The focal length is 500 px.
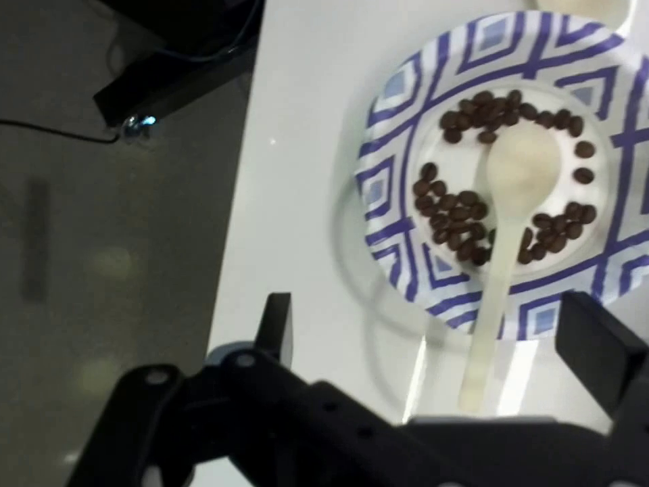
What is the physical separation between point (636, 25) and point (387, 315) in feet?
0.637

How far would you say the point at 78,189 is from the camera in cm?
127.5

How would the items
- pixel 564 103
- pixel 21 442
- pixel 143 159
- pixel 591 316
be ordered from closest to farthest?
pixel 591 316 → pixel 564 103 → pixel 143 159 → pixel 21 442

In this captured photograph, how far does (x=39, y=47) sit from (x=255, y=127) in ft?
4.060

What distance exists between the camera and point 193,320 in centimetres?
125.7

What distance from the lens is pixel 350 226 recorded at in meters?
0.280

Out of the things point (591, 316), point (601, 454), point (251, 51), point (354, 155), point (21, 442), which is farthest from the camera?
point (21, 442)

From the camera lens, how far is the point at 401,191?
0.250 meters

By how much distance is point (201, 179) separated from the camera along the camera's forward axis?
47.49 inches

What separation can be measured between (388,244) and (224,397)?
0.137 meters

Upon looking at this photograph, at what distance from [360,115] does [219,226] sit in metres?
0.980

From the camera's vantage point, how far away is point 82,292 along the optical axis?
1.313 m

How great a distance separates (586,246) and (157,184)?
1.138 metres

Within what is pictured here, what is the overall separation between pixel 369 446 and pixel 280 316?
60 mm

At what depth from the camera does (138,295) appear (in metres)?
1.281

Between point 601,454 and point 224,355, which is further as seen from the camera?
point 224,355

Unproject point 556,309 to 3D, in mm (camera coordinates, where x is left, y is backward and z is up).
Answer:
(-108, -228, -31)

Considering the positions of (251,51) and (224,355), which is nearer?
(224,355)

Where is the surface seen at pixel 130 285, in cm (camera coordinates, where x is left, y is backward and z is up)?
(49.6, -128.3, -10.7)

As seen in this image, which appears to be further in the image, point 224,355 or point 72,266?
point 72,266

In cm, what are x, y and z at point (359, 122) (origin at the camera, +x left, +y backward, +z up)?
(-2.0, -27.1, 6.6)

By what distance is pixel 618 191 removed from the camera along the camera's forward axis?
234 millimetres

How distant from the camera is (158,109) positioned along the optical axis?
1.145 meters
